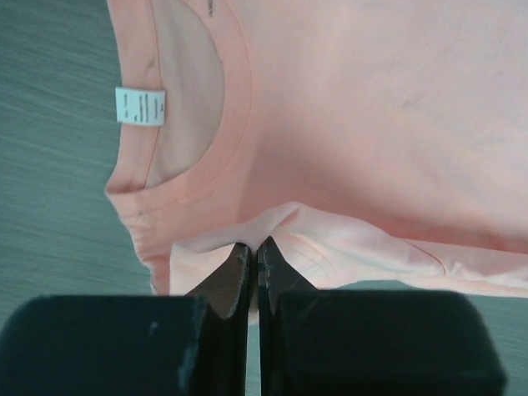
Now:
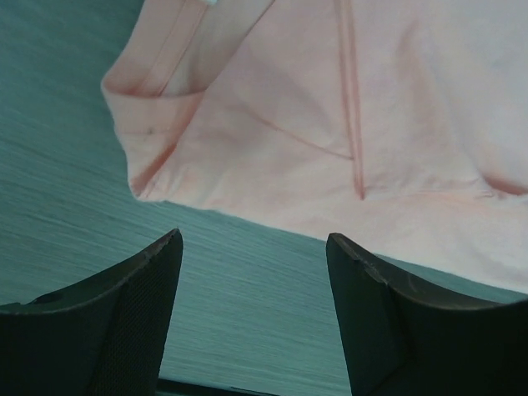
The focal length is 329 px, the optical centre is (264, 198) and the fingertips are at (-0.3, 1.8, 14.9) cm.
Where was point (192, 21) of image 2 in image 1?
[151, 138]
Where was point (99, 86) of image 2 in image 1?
[103, 191]
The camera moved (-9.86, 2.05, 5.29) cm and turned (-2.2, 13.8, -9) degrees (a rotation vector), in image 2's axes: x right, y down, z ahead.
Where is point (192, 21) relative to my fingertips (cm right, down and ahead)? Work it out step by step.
Same point in image 1: (151, 138)
Lens distortion: small
With the camera's turn undone = (151, 138) rotated by (2.2, -13.8, 9) degrees = (65, 91)
Disparity in x = 65 - 192 = -127 px
Pixels from centre = 65 - 264 = -199 px
Depth = (focal length * move right - pixels from centre * move ahead) / disparity = (329 * (-9.86) - (-199) * 5.29) / (-127) = (-3243.94 - (-1052.71)) / (-127) = -2191.23 / (-127) = 17.3 cm
Right of the camera ≈ -3.8 cm
Down from the camera ≈ -9.5 cm
From the fingertips = (right, down, depth) - fingertips = (-3.8, -9.5, 17.3) - (-0.3, 1.8, 14.9) = (-3.5, -11.3, 2.4) cm
Would closing now pinch that exact spot? no
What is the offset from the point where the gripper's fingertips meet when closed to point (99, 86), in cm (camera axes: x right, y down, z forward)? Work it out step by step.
Same point in image 1: (103, 191)
Lens distortion: small
With the camera's turn undone = (103, 191) rotated by (2.2, -13.8, 9) degrees = (-6, 140)
Disparity in x = -6 - 99 = -105 px
Pixels from centre = -6 - 264 = -270 px
Depth = (focal length * move right - pixels from centre * move ahead) / disparity = (329 * (-9.86) - (-270) * 5.29) / (-105) = (-3243.94 - (-1428.3)) / (-105) = -1815.64 / (-105) = 17.3 cm
Right of the camera ≈ -8.8 cm
Down from the camera ≈ -6.0 cm
From the fingertips = (right, down, depth) - fingertips = (-8.8, -6.0, 17.3) - (-0.3, 1.8, 14.9) = (-8.5, -7.8, 2.4) cm
Would closing now pinch that exact spot? no
